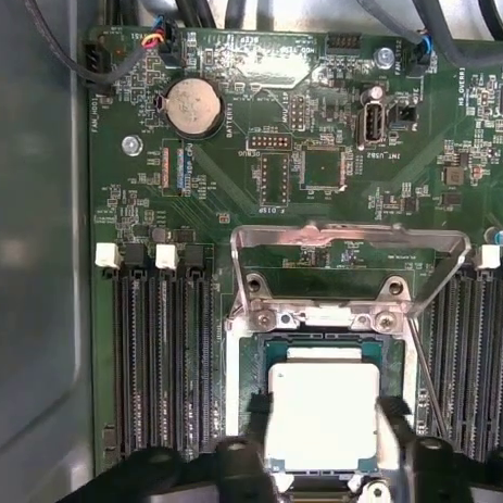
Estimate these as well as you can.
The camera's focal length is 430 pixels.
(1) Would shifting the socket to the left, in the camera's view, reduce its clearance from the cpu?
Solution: no
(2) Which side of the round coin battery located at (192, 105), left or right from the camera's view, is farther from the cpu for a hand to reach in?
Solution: left
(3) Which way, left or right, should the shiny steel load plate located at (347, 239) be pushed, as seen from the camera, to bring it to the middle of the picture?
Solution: left
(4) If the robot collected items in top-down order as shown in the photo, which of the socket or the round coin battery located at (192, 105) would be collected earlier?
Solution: the round coin battery
